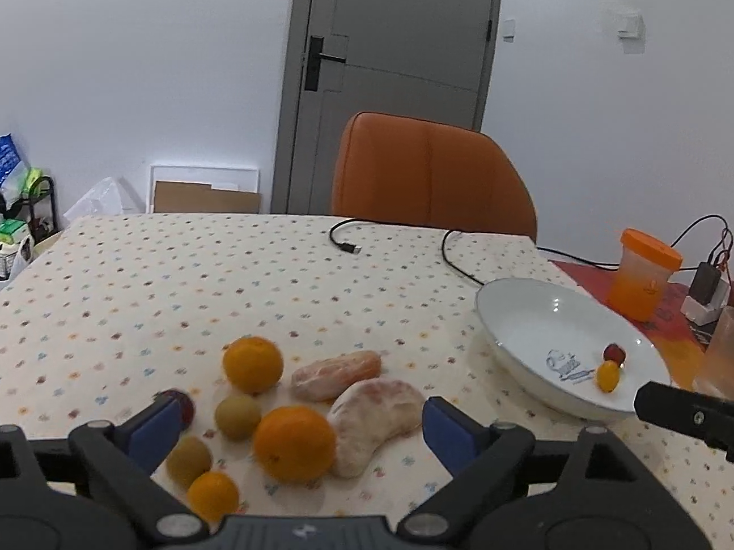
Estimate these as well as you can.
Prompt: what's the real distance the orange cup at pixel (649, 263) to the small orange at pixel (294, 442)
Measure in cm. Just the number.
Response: 52.0

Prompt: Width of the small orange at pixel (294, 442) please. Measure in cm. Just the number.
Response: 4.2

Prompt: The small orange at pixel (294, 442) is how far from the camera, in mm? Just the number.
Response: 202

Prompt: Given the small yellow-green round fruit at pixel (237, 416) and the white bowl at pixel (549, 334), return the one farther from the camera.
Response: white bowl

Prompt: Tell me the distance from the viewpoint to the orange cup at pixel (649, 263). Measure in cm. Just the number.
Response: 41.7

